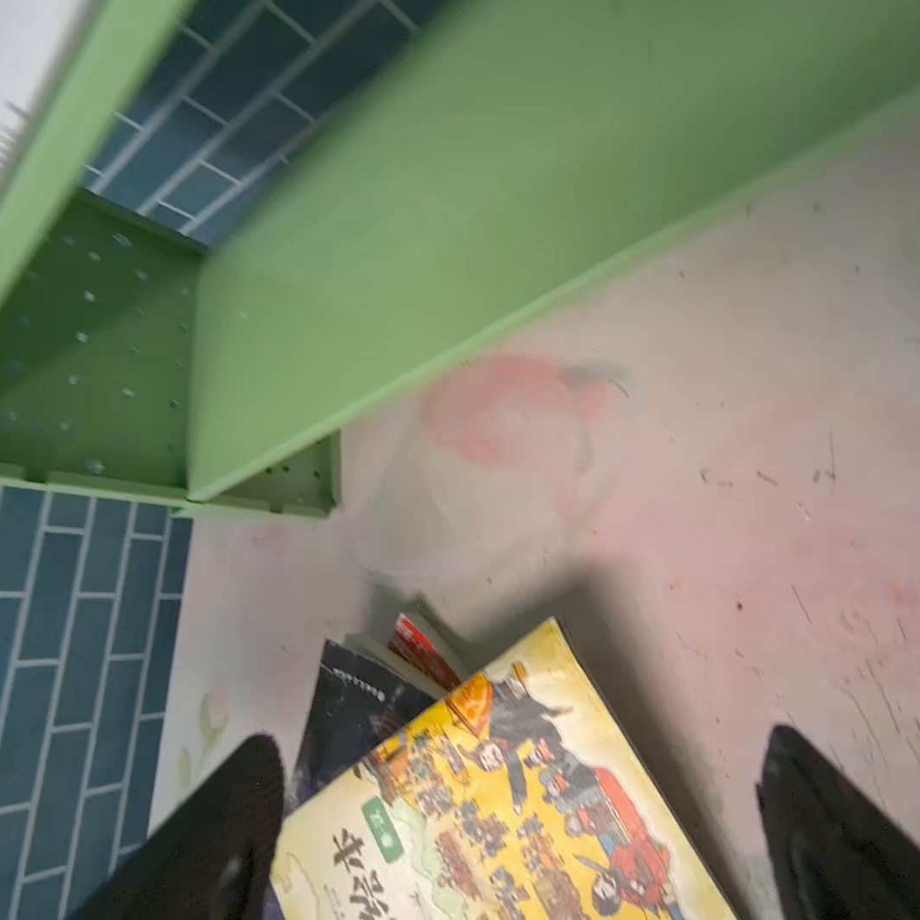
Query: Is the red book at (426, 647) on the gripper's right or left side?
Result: Left
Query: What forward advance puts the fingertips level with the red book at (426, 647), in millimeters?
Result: Around 216 millimeters
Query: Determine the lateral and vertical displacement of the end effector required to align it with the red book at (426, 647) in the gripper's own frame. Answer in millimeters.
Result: 54 millimeters left and 205 millimeters down
